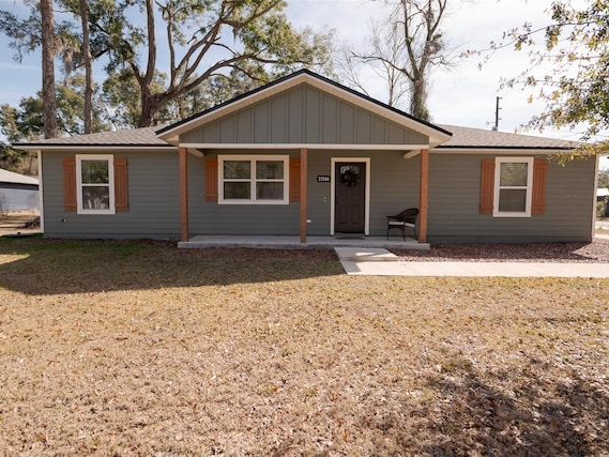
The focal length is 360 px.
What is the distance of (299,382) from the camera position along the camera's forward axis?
263cm

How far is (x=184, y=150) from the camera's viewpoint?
25.7ft

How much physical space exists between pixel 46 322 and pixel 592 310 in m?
6.11

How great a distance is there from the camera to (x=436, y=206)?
954 centimetres

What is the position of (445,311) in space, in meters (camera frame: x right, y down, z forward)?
(1.64, 0.97, 4.16)

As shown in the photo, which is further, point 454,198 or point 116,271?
point 454,198

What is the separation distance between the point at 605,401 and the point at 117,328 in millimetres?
4099

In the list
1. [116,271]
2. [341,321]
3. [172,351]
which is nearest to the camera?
[172,351]

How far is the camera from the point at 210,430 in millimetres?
2088

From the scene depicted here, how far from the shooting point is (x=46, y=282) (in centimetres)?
542

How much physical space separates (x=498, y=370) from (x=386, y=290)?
2216 millimetres

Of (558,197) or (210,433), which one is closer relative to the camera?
(210,433)

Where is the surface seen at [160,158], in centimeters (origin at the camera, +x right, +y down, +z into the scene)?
(-382, -184, 945)

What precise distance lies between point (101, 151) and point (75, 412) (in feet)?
28.6

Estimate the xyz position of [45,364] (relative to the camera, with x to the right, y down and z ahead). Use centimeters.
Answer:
(-206, 108, 284)

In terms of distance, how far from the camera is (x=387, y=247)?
26.8ft

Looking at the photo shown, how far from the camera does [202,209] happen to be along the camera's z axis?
31.5ft

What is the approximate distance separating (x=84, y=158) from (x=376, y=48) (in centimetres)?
1968

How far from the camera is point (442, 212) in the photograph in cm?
957

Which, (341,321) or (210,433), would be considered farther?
(341,321)

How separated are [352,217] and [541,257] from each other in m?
4.37

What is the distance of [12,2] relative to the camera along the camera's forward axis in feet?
50.0

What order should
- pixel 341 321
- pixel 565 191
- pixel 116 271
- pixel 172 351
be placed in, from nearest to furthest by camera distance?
1. pixel 172 351
2. pixel 341 321
3. pixel 116 271
4. pixel 565 191
